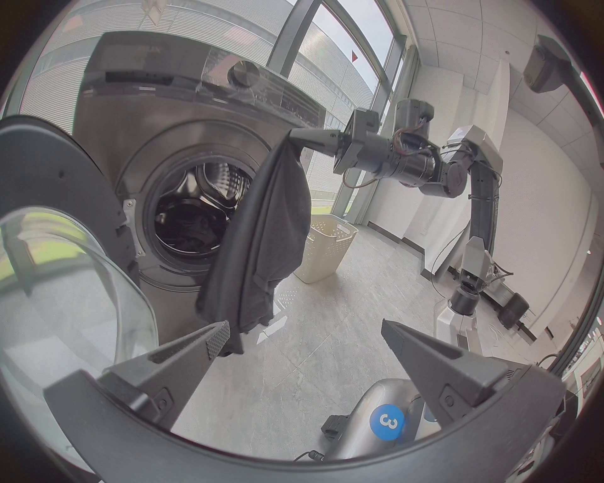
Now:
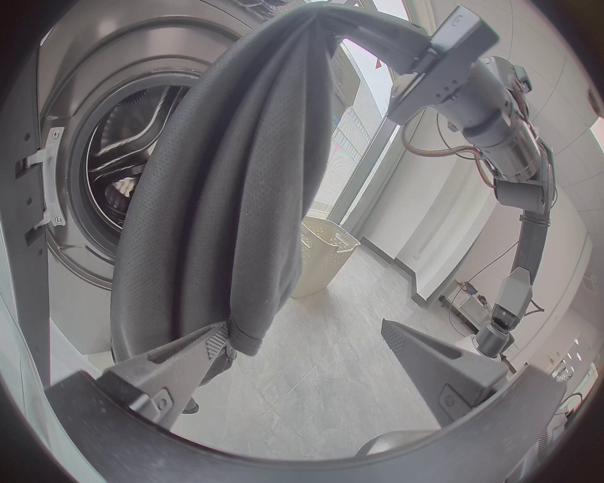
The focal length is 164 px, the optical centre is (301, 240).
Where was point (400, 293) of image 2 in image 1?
[409, 270]
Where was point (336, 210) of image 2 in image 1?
[339, 201]
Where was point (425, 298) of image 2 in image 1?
[433, 272]
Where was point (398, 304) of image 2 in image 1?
[406, 281]
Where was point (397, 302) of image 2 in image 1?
[405, 279]
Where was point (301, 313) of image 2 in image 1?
[315, 295]
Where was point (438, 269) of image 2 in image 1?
[442, 243]
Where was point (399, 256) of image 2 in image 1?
[407, 235]
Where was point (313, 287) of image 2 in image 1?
[323, 272]
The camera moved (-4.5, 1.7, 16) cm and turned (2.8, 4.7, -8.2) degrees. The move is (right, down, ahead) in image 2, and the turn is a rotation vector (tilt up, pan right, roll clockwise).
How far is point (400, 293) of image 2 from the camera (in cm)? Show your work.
Match in image 1: (409, 270)
Lens distortion: too large to triangulate
Estimated depth ~ 150.0 cm
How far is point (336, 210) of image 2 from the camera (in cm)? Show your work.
Match in image 1: (339, 201)
Lens distortion: small
With the camera's turn undone = (339, 201) rotated by (-2.8, -4.7, 8.2) degrees = (329, 215)
Disparity in x = 329 - 336 = -7 px, too small to triangulate
Estimated depth ~ 204.5 cm
